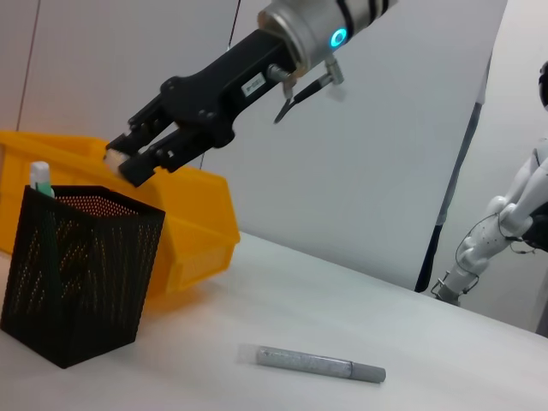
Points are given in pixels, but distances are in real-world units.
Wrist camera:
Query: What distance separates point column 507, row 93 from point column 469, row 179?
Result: 396 mm
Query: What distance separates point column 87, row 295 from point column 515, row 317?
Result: 2272 mm
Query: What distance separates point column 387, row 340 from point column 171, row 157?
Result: 309 mm
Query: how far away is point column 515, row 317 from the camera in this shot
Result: 2253 mm
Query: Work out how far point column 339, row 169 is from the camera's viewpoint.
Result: 842 mm
